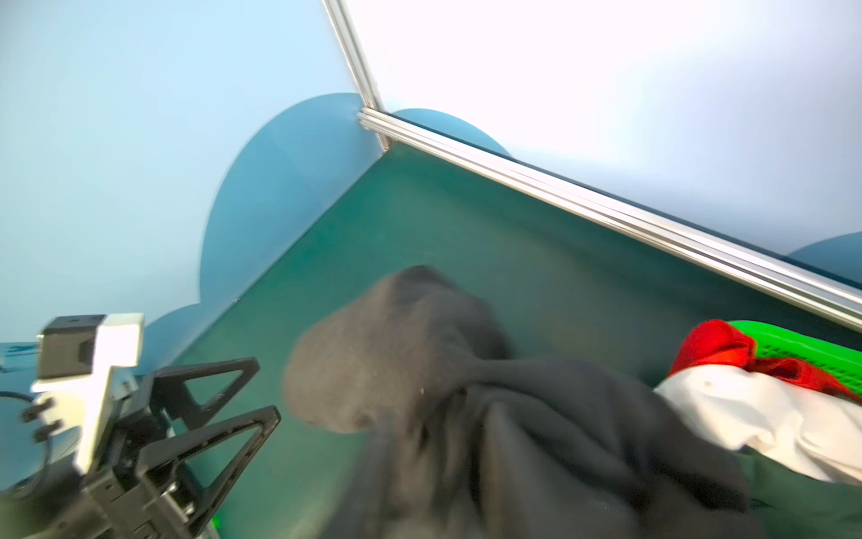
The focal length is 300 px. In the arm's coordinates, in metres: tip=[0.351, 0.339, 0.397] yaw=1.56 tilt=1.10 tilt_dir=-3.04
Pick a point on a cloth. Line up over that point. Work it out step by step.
Cloth: at (510, 439)
Spot straight below the gripper: (487, 474)
Offset right in the image ≈ 0.025 m
Offset up in the image ≈ -0.004 m
Image right, in the arm's axes = (cos(yaw), sin(yaw)) = (cos(1.56), sin(1.56)) = (0.011, 1.000)
Image up, in the arm's axes = (-sin(yaw), cos(yaw)) = (-1.000, 0.011)
Move = offset right × image right + offset up × image up = 0.025 × (0.011, 1.000) + (-0.004) × (-1.000, 0.011) = (0.004, 0.025) m
Goal = tip + move = (0.351, 0.339) + (0.004, 0.025) = (0.355, 0.364) m
Distance to move = √(0.004² + 0.025²) = 0.025 m
Lined up already (within 0.02 m)? 0.025 ≥ 0.02, so no
